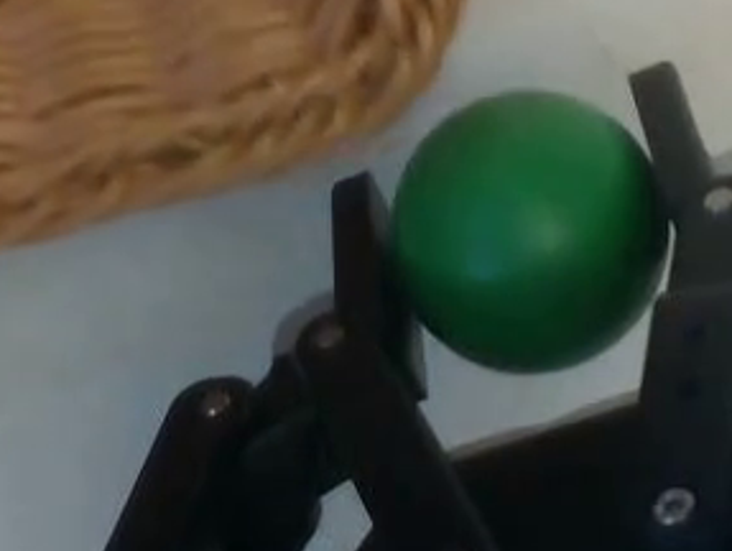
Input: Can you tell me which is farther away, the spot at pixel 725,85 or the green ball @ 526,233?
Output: spot at pixel 725,85
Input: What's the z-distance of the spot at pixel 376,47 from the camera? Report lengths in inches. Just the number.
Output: 9.6
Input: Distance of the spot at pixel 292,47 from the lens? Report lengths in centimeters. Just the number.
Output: 25.5
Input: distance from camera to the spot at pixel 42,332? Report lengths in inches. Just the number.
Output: 13.4
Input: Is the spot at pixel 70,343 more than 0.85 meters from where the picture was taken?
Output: No
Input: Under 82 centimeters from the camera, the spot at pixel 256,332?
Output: Yes
